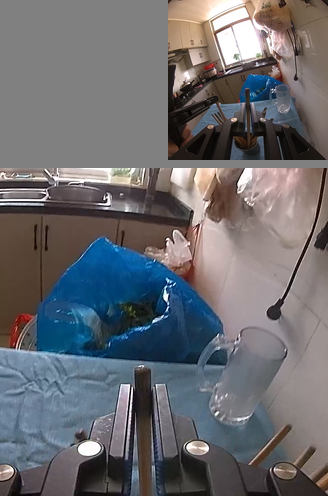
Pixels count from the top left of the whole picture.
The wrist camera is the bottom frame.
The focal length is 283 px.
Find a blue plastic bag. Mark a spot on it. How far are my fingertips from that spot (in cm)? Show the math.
Where the fingertips would meet: at (143, 393), depth ≈ 13.1 cm
Blue plastic bag: at (123, 297), depth ≈ 77.9 cm
Ahead = object depth - fingertip depth = 77.9 - 13.1 = 64.8 cm
Right of the fingertips ≈ -5.5 cm
Down from the fingertips ≈ -9.6 cm
Total distance = sqrt(ahead^2 + right^2 + down^2) = sqrt(64.8^2 + (-5.5)^2 + (-9.6)^2) = 65.7 cm
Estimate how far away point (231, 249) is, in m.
0.89
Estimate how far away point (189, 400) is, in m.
0.47
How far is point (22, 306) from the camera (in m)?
1.47
